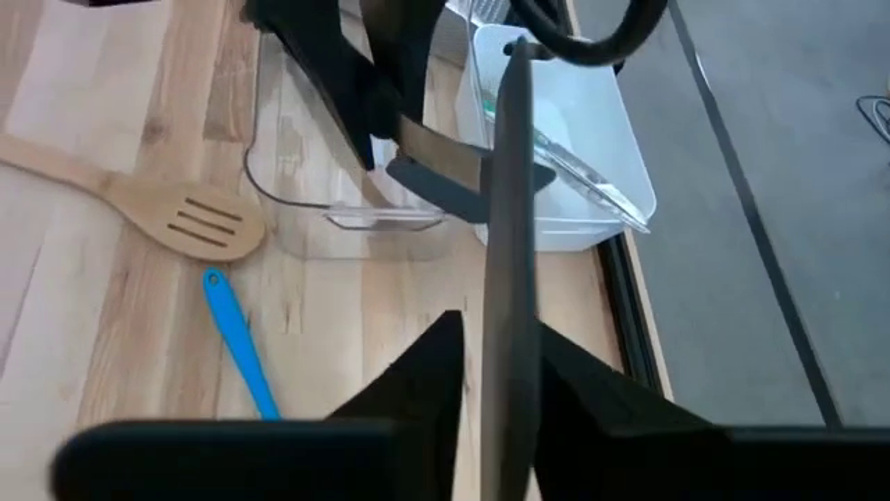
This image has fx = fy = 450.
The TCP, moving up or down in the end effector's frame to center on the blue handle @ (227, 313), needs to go 0.097 meters down.
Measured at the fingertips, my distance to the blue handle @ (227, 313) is 0.267 meters.
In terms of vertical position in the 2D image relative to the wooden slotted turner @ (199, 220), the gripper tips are further down.
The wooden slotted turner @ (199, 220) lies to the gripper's left.
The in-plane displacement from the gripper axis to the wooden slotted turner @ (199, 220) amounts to 0.199 meters left and 0.042 meters down.
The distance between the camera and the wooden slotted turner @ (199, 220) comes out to 0.343 meters.
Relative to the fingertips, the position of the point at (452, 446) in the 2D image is lower.
